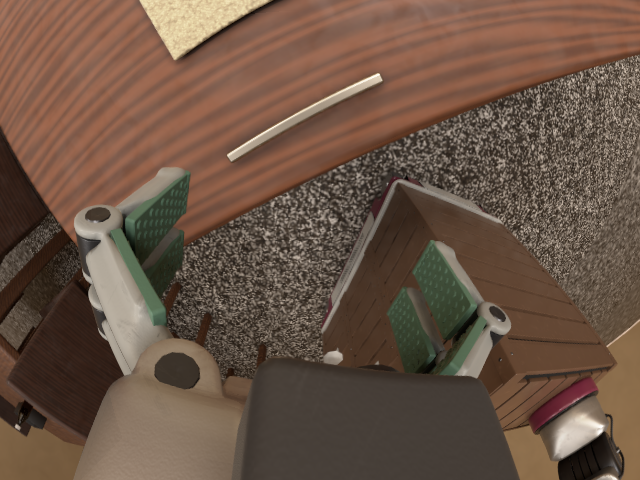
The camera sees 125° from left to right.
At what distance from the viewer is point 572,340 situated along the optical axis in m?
0.438

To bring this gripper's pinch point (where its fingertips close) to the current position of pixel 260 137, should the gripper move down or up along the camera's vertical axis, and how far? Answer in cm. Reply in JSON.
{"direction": "up", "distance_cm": 9.2}

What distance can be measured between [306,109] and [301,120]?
0.010 m

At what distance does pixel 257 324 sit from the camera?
4.798 ft

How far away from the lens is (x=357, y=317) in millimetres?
945

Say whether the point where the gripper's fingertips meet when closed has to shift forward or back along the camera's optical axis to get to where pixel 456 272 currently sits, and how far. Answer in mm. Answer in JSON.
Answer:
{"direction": "back", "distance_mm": 24}

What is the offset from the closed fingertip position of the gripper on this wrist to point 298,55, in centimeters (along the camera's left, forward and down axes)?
(0.9, 6.8, -15.5)

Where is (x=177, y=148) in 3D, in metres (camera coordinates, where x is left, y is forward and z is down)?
(0.132, 0.240, -0.085)

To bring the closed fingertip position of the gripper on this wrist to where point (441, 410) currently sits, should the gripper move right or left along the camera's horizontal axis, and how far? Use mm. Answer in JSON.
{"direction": "right", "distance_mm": 22}

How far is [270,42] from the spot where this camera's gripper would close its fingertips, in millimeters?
178

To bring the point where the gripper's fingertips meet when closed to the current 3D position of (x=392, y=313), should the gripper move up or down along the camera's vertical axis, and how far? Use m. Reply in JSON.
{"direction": "down", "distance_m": 0.034}

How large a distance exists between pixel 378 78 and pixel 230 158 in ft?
0.467

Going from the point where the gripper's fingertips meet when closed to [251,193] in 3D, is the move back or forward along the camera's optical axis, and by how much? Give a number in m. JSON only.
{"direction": "forward", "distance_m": 0.133}

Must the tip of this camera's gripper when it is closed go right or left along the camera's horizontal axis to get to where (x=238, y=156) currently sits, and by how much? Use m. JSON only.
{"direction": "left", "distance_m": 0.062}

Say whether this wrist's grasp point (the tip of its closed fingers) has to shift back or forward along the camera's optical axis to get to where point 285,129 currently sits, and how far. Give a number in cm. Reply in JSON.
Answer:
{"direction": "forward", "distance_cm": 9.4}

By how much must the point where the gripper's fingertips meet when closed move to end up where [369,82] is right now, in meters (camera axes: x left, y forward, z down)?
(-0.048, 0.075, -0.133)

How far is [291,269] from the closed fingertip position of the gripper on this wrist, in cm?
115.1

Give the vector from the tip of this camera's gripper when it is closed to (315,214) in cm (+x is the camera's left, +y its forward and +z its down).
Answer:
(0.9, 99.8, -10.5)

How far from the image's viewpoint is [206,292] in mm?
1336
